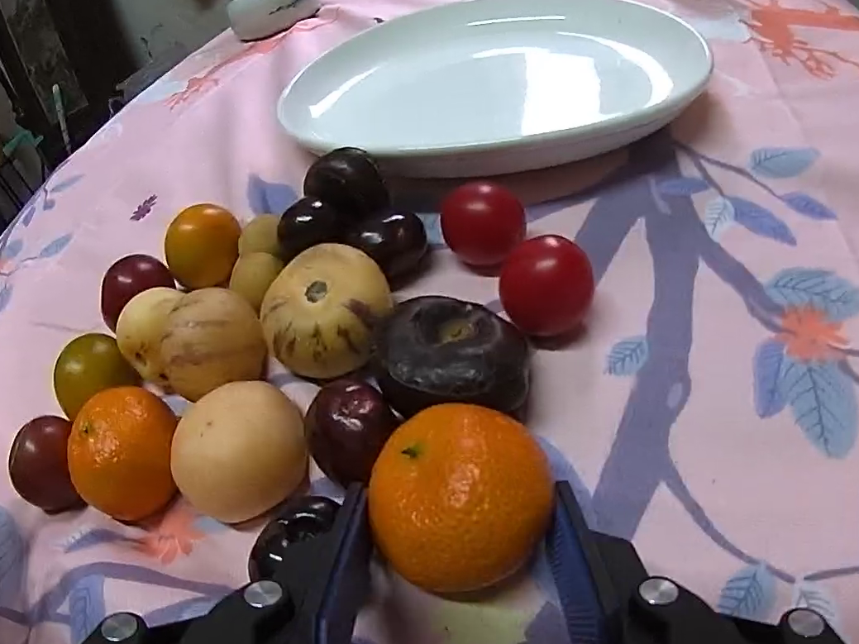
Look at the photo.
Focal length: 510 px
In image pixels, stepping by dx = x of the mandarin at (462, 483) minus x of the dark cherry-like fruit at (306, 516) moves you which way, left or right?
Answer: right
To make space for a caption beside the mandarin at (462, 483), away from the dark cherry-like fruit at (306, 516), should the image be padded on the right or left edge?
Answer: right
